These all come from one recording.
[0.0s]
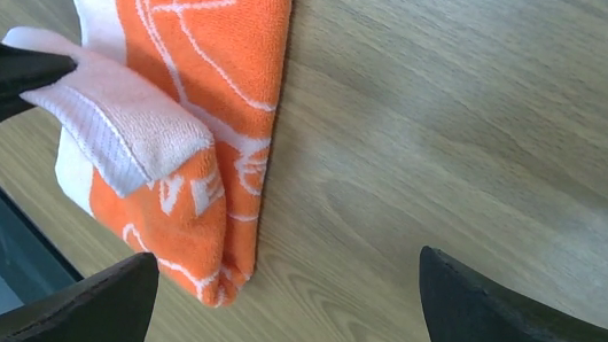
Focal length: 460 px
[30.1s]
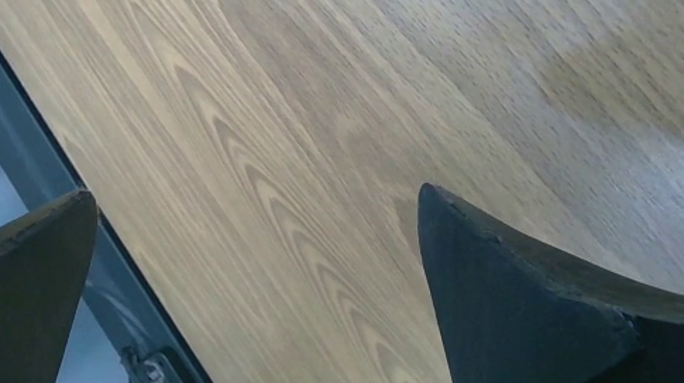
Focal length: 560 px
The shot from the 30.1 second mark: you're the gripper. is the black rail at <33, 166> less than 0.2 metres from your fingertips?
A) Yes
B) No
B
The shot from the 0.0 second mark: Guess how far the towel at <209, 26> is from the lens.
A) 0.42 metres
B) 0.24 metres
B
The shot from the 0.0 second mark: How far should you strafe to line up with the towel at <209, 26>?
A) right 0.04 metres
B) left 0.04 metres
B
